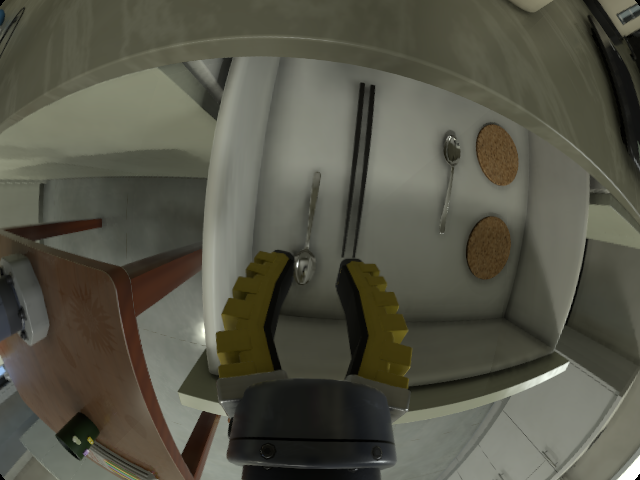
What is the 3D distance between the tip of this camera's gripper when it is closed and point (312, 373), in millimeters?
120

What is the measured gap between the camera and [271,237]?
11.43 inches

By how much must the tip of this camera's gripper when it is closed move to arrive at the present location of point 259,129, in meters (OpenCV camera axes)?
(-0.065, -0.147, 0.119)

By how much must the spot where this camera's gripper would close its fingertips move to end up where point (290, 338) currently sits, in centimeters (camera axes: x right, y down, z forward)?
(-3.1, 8.5, 12.9)

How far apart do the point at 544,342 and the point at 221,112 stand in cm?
49.0

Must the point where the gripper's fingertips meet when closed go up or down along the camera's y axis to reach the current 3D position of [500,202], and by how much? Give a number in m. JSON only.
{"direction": "up", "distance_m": 0.084}

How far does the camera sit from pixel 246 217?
0.804 ft

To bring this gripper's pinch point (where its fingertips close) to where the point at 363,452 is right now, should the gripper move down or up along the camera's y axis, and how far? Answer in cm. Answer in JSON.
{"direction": "down", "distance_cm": 2.3}

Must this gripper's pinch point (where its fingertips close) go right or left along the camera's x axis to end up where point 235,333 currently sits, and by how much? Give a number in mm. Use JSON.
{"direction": "left", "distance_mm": 27}

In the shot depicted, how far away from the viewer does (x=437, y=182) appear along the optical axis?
291 millimetres

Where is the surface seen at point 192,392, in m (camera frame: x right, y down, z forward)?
(-0.106, 0.127, 0.151)

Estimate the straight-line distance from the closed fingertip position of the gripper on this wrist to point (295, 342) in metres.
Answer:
0.152

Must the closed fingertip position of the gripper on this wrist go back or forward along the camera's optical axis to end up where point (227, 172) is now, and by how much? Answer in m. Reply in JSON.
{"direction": "forward", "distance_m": 0.046}

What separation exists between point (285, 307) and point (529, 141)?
1.635ft

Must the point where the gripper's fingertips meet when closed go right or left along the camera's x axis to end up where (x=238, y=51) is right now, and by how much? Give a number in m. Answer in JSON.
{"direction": "left", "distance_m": 0.037}

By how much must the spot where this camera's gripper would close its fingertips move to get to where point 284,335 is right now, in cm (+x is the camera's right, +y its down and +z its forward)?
(-3.8, 8.4, 13.4)

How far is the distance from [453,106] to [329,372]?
37.9 cm

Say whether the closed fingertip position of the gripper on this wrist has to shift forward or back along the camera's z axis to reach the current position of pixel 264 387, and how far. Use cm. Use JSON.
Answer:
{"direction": "back", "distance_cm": 6.7}

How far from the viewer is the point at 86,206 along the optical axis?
878mm

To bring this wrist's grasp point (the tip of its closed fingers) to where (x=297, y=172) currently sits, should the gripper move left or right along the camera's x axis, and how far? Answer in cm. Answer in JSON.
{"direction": "left", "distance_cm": 2.5}
